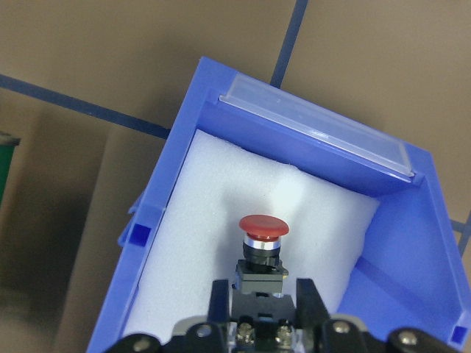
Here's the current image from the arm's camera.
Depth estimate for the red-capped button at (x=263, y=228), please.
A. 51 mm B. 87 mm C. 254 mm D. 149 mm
C
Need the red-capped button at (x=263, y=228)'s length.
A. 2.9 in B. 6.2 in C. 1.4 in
C
